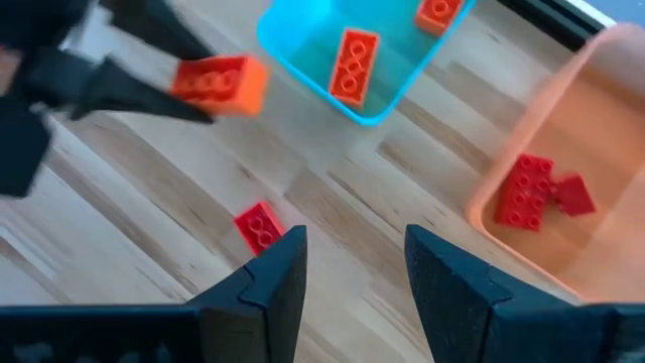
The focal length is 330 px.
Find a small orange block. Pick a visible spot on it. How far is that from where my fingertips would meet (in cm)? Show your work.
Where the fingertips would meet: pixel (361, 238), depth ≈ 10.9 cm
Small orange block: pixel (220, 84), depth ≈ 19.9 cm
Ahead = object depth - fingertip depth = 19.9 - 10.9 = 9.0 cm
Right of the fingertips ≈ -7.7 cm
Down from the fingertips ≈ -7.8 cm
Straight-line distance = √(ahead² + right² + down²) = √(9.0² + (-7.7)² + (-7.8)²) = 14.2 cm
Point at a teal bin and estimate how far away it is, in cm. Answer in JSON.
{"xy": [303, 24], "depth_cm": 31.5}
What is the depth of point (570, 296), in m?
0.291
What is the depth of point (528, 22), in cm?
30.6
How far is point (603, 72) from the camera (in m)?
0.283
